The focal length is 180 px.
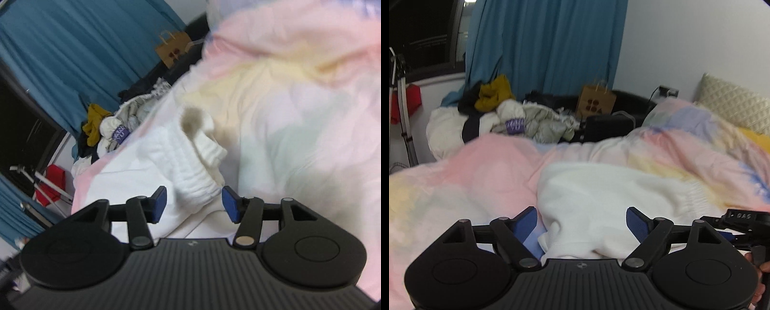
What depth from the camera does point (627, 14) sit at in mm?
1444

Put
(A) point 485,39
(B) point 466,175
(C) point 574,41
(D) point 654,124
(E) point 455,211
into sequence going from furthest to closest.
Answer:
1. (C) point 574,41
2. (A) point 485,39
3. (D) point 654,124
4. (B) point 466,175
5. (E) point 455,211

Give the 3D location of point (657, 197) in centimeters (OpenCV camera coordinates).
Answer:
(17.6, 9.5, 37.5)

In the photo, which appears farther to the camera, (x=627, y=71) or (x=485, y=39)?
(x=627, y=71)

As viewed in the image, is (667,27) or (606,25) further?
(606,25)

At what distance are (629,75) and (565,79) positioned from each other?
637 millimetres

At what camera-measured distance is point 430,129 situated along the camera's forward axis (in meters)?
0.84

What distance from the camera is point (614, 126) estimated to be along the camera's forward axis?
1.19 metres

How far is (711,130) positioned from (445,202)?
105.9 cm

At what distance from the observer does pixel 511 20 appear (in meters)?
1.10

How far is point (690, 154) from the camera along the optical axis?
62.0cm

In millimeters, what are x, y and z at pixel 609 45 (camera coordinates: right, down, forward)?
(319, -1182, 1694)

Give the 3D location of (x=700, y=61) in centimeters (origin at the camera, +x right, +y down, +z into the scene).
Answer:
(91.7, -73.8, 102.6)

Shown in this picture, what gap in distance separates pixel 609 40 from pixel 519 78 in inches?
41.13

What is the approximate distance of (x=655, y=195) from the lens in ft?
1.25

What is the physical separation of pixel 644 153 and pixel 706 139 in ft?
1.12

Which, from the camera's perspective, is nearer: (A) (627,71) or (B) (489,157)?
(B) (489,157)

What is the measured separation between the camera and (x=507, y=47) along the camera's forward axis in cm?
121.6

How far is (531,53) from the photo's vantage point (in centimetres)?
135.1

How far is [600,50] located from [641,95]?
650 mm

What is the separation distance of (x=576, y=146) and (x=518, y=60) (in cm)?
111.5

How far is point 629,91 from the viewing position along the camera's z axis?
169.7cm

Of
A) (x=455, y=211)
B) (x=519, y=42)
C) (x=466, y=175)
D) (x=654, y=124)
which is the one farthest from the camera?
(x=519, y=42)
